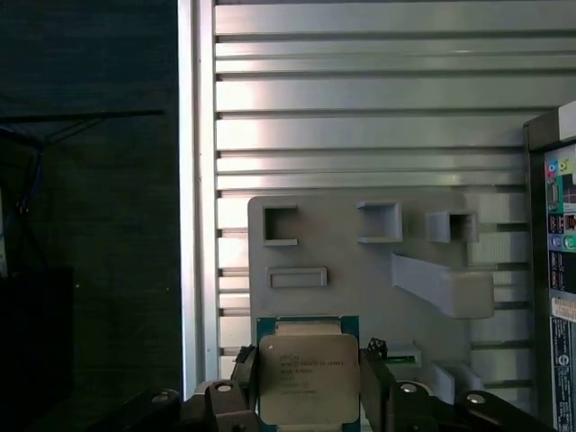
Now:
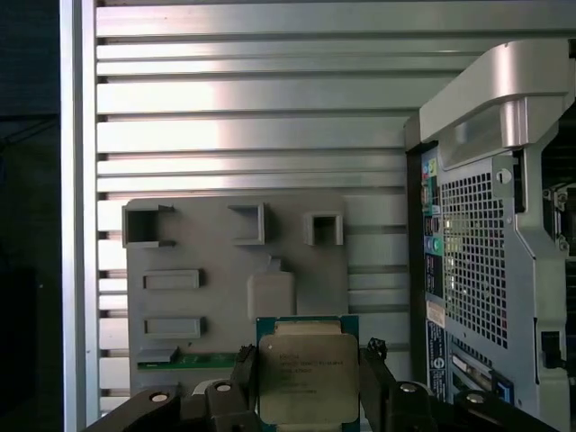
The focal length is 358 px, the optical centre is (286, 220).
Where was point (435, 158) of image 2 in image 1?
[569, 157]
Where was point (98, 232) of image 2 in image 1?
[217, 230]
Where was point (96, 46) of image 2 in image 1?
[215, 44]
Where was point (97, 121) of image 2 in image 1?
[216, 118]
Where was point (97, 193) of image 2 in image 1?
[216, 190]
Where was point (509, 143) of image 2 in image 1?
out of view
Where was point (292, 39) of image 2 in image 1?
[409, 38]
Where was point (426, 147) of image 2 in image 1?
[557, 145]
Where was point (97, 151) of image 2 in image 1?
[216, 149]
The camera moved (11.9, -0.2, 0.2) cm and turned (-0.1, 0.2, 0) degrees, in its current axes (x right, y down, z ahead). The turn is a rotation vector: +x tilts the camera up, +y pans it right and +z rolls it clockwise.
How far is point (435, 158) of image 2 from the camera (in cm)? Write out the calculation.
In image 1: (569, 157)
Lens distortion: small
Without the rotation = (569, 157) rotated by (0.1, -0.2, 0) degrees = (567, 157)
Shift in x = 567 - 435 = 132 px
Pixels from centre = 567 - 286 = 281 px
Depth = (focal length * move right - pixels from centre * move ahead) / shift = (358 * 11.9 - 281 * 0.2) / 132 = (4260.2 - 56.2) / 132 = 4204 / 132 = 31.8 cm
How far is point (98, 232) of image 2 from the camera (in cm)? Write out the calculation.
In image 1: (217, 230)
Lens distortion: small
Without the rotation = (217, 230) rotated by (0.1, -0.2, 0) degrees = (216, 229)
Shift in x = 216 - 98 = 118 px
Pixels from centre = 216 - 286 = -70 px
Depth = (focal length * move right - pixels from centre * move ahead) / shift = (358 * 11.9 - (-70) * 0.2) / 118 = (4260.2 - (-14)) / 118 = 4274.2 / 118 = 36.2 cm
